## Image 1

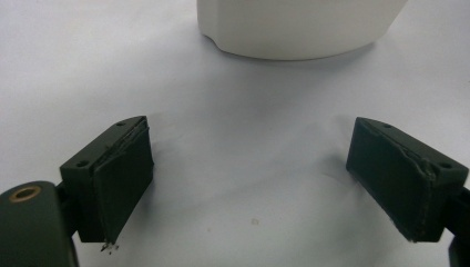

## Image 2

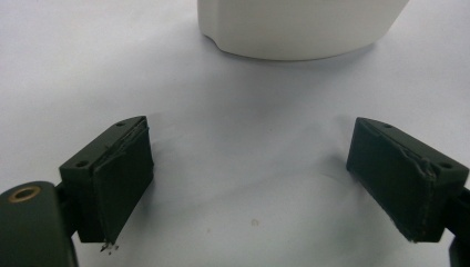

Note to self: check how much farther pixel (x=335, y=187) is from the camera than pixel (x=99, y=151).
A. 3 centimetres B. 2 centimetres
A.
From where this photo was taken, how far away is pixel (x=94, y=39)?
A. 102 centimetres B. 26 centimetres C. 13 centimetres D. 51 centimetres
C.
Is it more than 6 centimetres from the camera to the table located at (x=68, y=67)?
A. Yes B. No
A.
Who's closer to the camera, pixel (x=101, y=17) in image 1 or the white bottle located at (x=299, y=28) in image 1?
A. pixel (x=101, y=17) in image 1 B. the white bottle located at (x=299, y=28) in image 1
B.
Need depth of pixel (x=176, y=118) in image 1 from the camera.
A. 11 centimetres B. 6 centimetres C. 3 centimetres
A.
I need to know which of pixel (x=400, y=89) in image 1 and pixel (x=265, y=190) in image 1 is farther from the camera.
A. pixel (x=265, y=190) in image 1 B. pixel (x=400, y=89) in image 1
B.
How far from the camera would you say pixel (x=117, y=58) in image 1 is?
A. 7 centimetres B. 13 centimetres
B.
